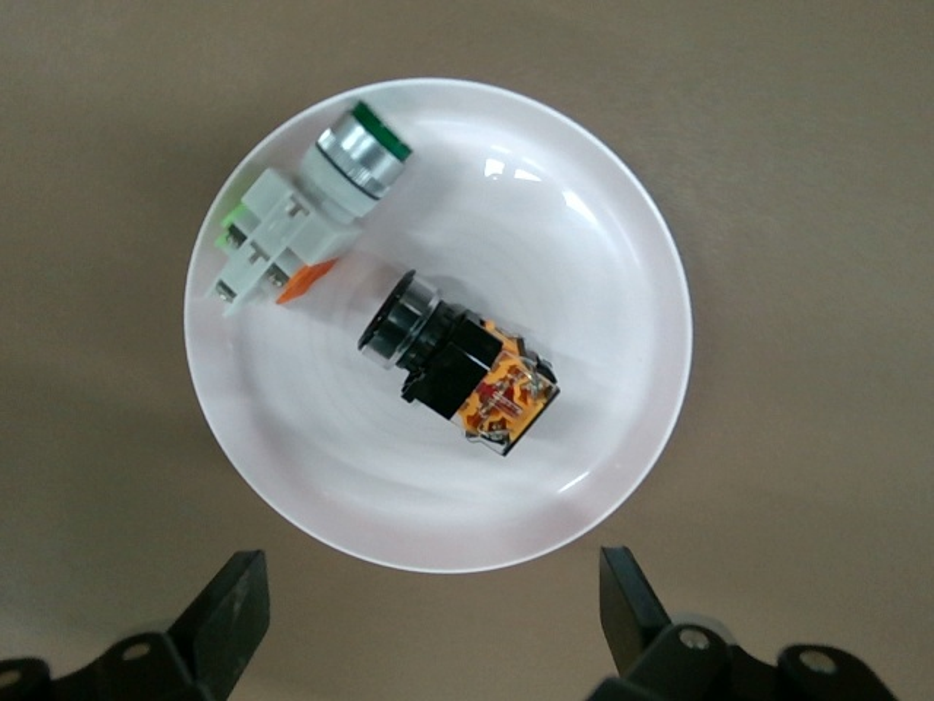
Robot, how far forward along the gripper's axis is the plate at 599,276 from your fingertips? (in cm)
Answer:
5.2
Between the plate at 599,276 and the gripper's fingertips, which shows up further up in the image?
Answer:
the plate at 599,276
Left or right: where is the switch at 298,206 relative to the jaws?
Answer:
left
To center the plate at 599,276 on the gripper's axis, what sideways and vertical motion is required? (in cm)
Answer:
right by 5.8, up by 8.2
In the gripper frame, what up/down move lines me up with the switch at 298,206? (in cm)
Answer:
up by 10.3
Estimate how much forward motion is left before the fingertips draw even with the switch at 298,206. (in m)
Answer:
0.026
